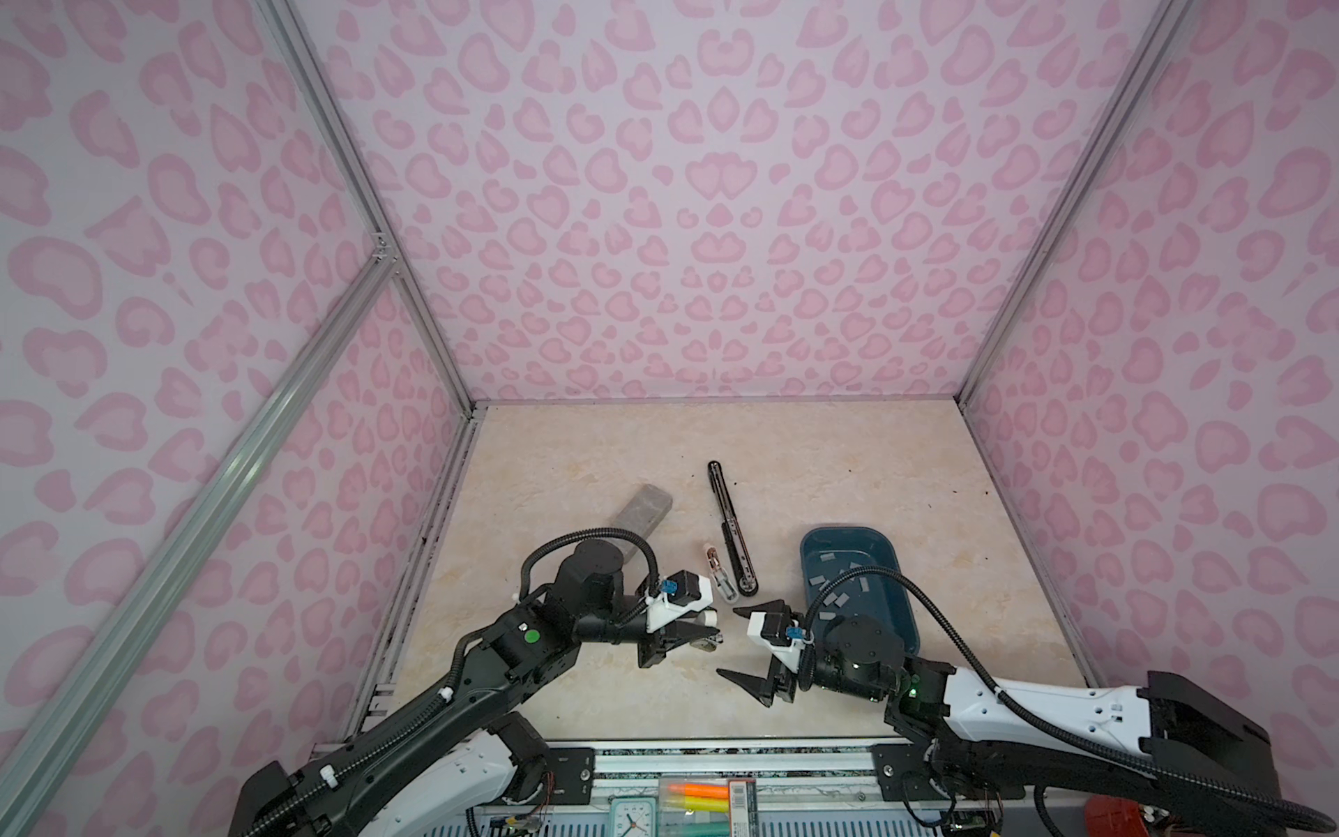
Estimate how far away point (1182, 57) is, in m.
0.72
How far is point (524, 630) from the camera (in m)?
0.55
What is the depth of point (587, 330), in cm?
111.9
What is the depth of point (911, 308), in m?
1.09
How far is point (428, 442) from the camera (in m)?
1.12
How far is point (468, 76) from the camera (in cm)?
77.9
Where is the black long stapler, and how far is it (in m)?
(740, 554), 0.948 m
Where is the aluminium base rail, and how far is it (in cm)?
(802, 787), 74.0 cm
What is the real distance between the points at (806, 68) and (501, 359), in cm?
80.9
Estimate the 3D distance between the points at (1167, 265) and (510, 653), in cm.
101.9
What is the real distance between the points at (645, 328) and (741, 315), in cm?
20.7
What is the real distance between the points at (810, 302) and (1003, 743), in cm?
80.3
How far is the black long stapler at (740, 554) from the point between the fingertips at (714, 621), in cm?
26.7
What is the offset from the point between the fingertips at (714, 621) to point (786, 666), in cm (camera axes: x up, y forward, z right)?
-4.0, -4.5, 8.6
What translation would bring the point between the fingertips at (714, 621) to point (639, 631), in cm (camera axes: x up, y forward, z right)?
1.1, -6.6, -9.2
